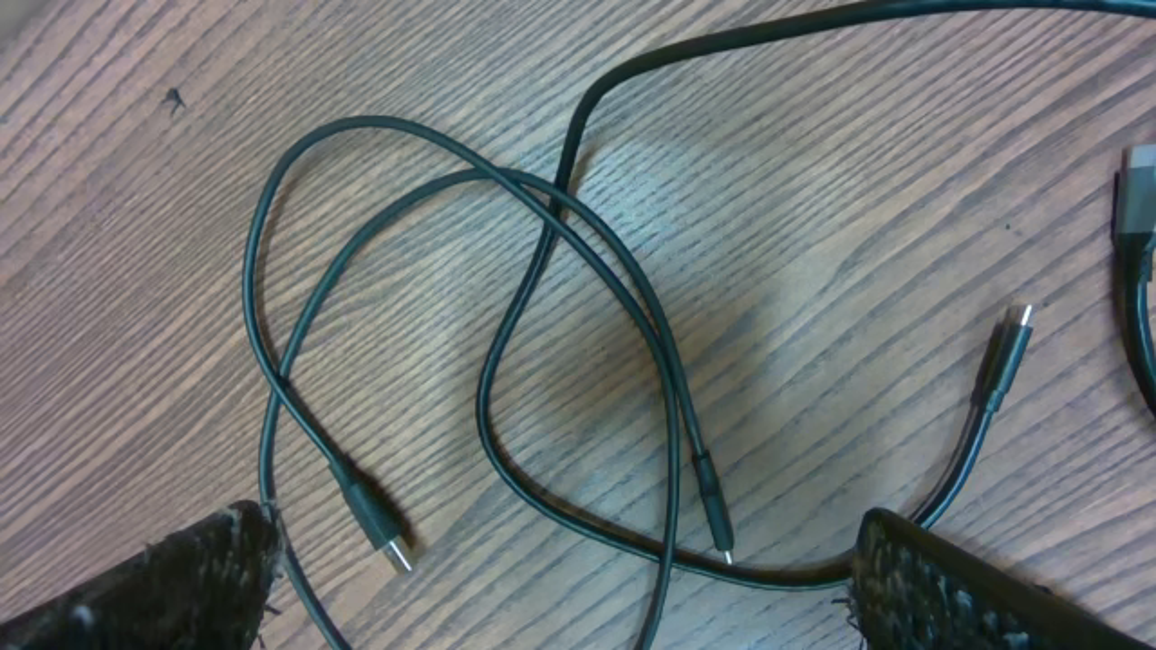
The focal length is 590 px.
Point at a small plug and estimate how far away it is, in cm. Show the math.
Position in the image: (705, 466)
Edge pixels: (701, 456), (730, 562)
Size in pixels = sqrt((730 - 701)^2 + (562 - 456)^2) = 110 px
Real size: about 4.0 cm
Distance = focal length * real size / size in pixels = 590 * 4.0 / 110 = 21.5 cm
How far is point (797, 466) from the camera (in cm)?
20.4
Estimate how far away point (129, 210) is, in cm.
23.0
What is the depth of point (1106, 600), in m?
0.195
